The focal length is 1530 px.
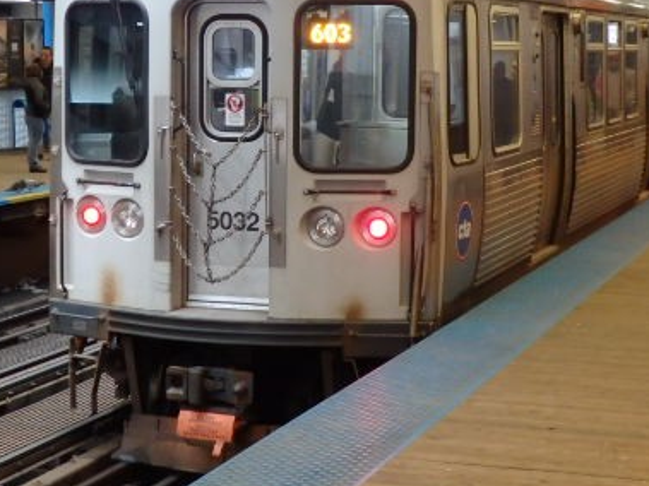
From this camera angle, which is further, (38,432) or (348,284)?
(38,432)

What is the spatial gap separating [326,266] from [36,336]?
230 inches

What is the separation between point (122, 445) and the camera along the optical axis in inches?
333

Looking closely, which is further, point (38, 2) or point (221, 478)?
point (38, 2)

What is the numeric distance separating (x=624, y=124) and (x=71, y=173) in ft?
22.9

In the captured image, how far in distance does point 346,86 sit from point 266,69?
431 mm

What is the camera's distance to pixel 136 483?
861 centimetres

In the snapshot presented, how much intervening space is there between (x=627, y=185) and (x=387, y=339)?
7195mm

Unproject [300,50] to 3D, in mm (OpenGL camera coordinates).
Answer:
(-124, 995, -7879)

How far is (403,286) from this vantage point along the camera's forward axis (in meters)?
7.95

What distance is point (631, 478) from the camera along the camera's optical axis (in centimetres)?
549

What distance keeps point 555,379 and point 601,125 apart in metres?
6.03

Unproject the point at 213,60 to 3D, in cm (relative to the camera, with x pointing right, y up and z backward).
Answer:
(-59, 97, -808)

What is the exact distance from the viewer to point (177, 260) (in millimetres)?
8059

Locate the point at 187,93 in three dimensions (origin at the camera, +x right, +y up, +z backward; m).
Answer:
(-0.73, 0.79, -8.06)

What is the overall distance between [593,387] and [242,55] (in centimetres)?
258

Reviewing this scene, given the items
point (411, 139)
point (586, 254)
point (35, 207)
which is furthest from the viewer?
point (35, 207)

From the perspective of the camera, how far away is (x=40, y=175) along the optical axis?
762 inches

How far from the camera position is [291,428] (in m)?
6.26

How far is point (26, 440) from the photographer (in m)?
9.28

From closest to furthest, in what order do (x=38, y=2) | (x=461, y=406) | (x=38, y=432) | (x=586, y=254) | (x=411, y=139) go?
(x=461, y=406)
(x=411, y=139)
(x=38, y=432)
(x=586, y=254)
(x=38, y=2)

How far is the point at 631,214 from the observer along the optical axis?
1407cm
